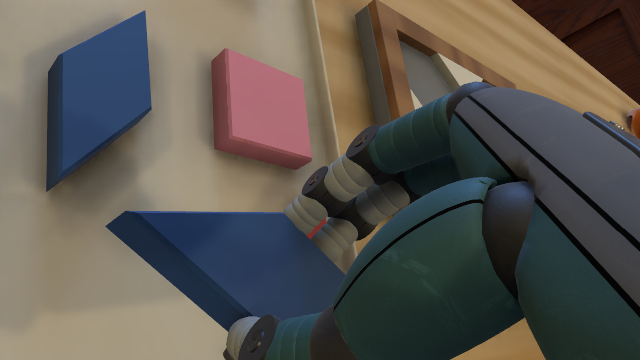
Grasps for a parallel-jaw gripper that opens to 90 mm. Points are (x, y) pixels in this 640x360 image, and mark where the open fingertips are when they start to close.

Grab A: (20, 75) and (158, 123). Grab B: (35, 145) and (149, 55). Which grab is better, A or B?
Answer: A

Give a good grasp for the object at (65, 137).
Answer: [[14, 77], [163, 112]]

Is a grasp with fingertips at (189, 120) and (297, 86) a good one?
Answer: Yes

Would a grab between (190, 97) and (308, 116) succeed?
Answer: Yes

